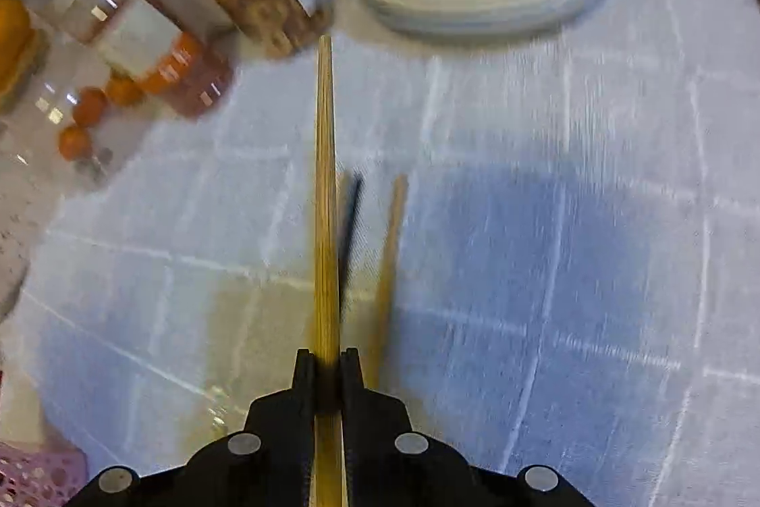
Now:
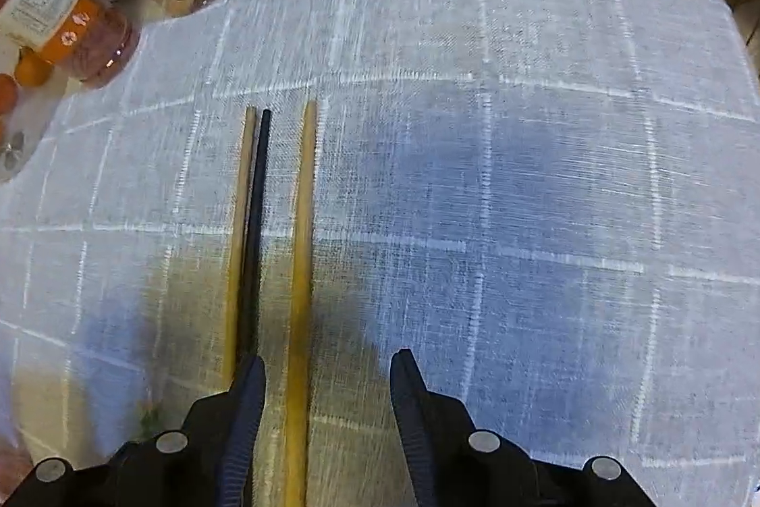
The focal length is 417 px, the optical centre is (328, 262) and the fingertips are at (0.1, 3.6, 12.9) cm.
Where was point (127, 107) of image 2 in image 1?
[220, 146]
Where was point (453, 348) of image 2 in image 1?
[502, 421]
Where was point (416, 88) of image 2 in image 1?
[500, 173]
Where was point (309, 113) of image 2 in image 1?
[399, 186]
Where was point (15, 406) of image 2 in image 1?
[79, 407]
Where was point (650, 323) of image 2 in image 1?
[678, 417]
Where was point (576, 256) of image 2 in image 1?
[622, 350]
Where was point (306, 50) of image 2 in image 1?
[399, 120]
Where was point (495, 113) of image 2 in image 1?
[568, 207]
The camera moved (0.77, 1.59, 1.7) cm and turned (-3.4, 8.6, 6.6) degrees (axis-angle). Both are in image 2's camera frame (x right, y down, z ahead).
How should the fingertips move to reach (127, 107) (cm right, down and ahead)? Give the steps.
In image 1: (220, 146)
Lens distortion: too large to triangulate
Depth ≈ 22.5 cm
Right of the camera ≈ -12.5 cm
Down from the camera ≈ -9.6 cm
From the fingertips = (right, down, depth) − fingertips = (-12.5, -9.6, 22.5) − (0.1, 3.6, 12.9) = (-12.6, -13.2, 9.6) cm
Would the fingertips close on that exact spot? no
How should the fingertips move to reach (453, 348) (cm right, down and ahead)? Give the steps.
In image 1: (502, 421)
Lens distortion: too large to triangulate
Depth ≈ 14.1 cm
Right of the camera ≈ 4.4 cm
Down from the camera ≈ 3.1 cm
From the fingertips = (right, down, depth) − fingertips = (4.4, 3.1, 14.1) − (0.1, 3.6, 12.9) = (4.3, -0.5, 1.2) cm
Would the fingertips close on that exact spot? maybe
